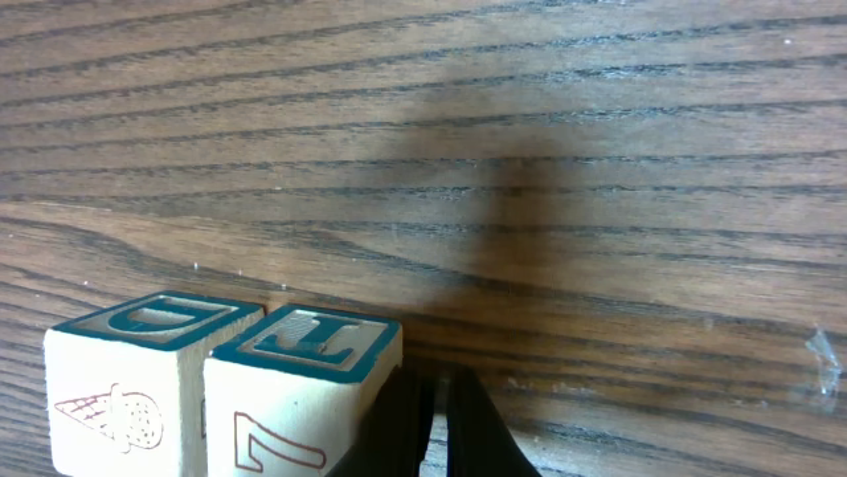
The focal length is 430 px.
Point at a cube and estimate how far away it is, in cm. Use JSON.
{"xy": [295, 376], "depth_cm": 7.3}
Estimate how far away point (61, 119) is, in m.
0.109
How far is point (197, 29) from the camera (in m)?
0.098
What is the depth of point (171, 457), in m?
0.080
